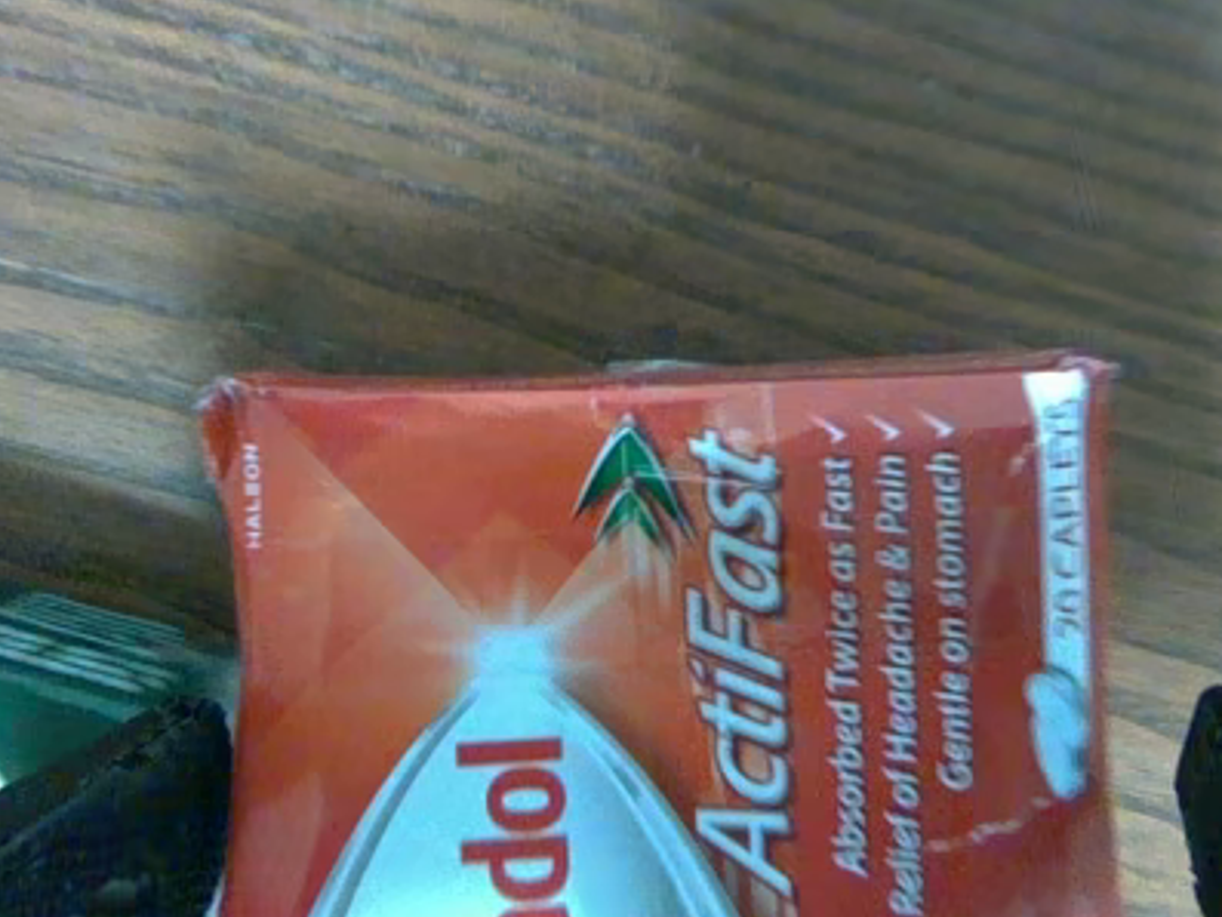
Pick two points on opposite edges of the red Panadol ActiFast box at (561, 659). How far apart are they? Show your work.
True size ≈ 7.7 cm
Edges: (245, 665), (1101, 649)
Apparent size = √((1101 − 245)² + (665 − 649)²) = 856 px
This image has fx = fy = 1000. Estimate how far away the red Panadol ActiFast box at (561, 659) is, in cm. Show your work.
Depth = focal length × true size ÷ apparent size = 1000 × 7.7 ÷ 856 = 9.0 cm
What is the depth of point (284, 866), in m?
0.09
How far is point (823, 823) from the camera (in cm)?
8.8
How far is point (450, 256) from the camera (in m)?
0.12
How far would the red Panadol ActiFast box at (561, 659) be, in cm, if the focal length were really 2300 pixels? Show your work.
Depth = focal length × true size ÷ apparent size = 2300 × 7.7 ÷ 856 = 20.7 cm
